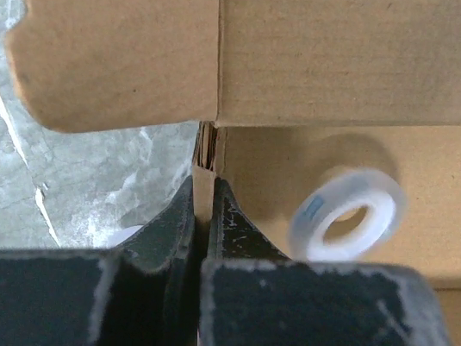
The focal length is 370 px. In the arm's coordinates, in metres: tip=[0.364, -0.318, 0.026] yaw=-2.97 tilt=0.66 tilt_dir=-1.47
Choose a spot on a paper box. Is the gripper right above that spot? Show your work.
Paper box: at (377, 50)
Where the gripper would land: (210, 177)
Error right in the picture ≈ 0.038 m
Error up in the picture ≈ 0.052 m
Picture right, in the arm's axes = (cos(yaw), sin(yaw)) = (cos(-2.97), sin(-2.97)) = (-0.985, -0.171)
Picture up, in the arm's axes = (-sin(yaw), cos(yaw)) = (0.171, -0.985)
Move = error right × picture right + error up × picture up = 0.038 × (-0.985, -0.171) + 0.052 × (0.171, -0.985) = (-0.029, -0.058) m
Target = tip + move = (0.364, -0.318) + (-0.029, -0.058) = (0.335, -0.376) m
Distance to move = √((-0.029)² + (-0.058)²) = 0.065 m
Lined up (within 0.02 m)? 0.065 ≥ 0.02, so no
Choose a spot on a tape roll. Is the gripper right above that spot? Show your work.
Tape roll: at (364, 188)
Where the gripper would land: (210, 177)
Error right in the picture ≈ 0.062 m
Error up in the picture ≈ -0.001 m
Picture right, in the arm's axes = (cos(yaw), sin(yaw)) = (cos(-2.97), sin(-2.97)) = (-0.985, -0.171)
Picture up, in the arm's axes = (-sin(yaw), cos(yaw)) = (0.171, -0.985)
Move = error right × picture right + error up × picture up = 0.062 × (-0.985, -0.171) + (-0.001) × (0.171, -0.985) = (-0.061, -0.010) m
Target = tip + move = (0.364, -0.318) + (-0.061, -0.010) = (0.303, -0.328) m
Distance to move = √((-0.061)² + (-0.010)²) = 0.062 m
Lined up (within 0.02 m)? 0.062 ≥ 0.02, so no
